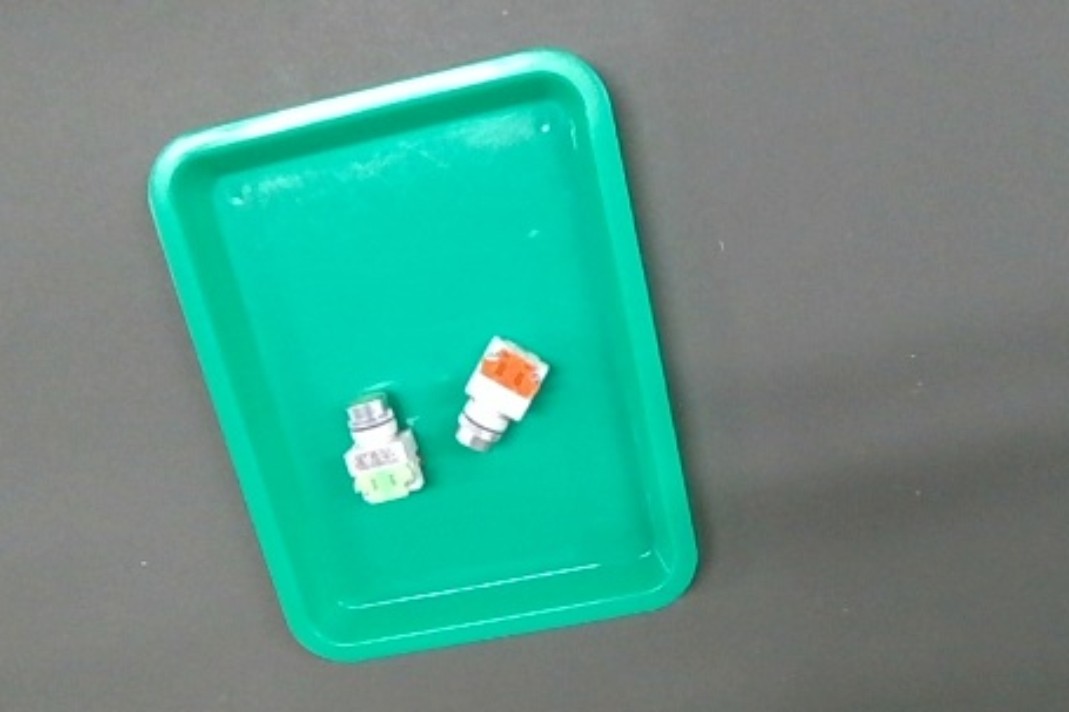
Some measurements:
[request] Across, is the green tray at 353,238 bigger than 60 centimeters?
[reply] no
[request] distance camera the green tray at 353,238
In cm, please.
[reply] 53.6 centimeters
